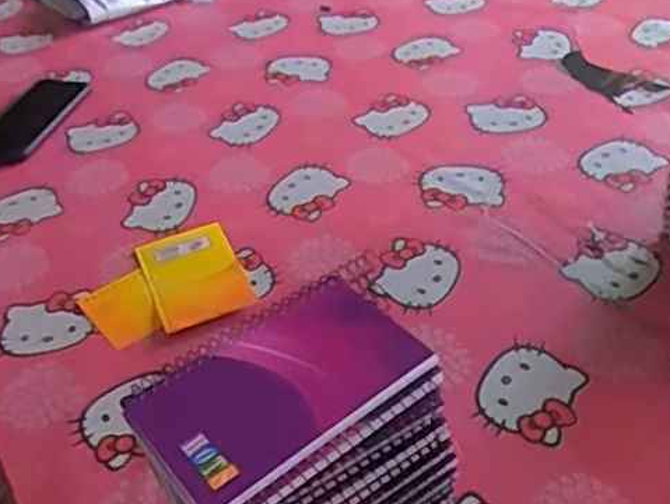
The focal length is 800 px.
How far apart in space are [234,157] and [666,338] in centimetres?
47.3

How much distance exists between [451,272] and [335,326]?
0.304m

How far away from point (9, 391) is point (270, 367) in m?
0.329

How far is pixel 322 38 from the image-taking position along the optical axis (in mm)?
1064

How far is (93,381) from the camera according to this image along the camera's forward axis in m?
0.635

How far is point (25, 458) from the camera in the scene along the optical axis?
23.12 inches

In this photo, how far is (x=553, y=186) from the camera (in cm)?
77.2

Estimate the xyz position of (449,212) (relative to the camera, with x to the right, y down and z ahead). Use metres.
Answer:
(0.108, -0.038, 0.756)

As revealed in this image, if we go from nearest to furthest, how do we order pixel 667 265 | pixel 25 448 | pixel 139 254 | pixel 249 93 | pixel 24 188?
pixel 25 448 → pixel 667 265 → pixel 139 254 → pixel 24 188 → pixel 249 93

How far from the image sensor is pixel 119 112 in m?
0.956

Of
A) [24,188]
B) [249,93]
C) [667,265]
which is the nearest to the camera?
[667,265]

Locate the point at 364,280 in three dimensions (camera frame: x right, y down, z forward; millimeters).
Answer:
(17, 16, 462)

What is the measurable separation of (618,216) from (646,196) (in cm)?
4.2

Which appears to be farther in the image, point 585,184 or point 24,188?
point 24,188

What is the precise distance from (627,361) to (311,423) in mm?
326

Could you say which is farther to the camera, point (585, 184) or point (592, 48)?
point (592, 48)

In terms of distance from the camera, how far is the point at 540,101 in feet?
2.926

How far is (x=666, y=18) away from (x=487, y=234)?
49.2cm

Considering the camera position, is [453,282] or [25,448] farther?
[453,282]

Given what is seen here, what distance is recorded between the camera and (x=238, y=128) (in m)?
0.904

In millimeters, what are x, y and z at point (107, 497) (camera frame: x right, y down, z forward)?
(-154, 166, 552)

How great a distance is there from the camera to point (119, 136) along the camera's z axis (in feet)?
3.027

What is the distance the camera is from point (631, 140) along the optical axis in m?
0.817
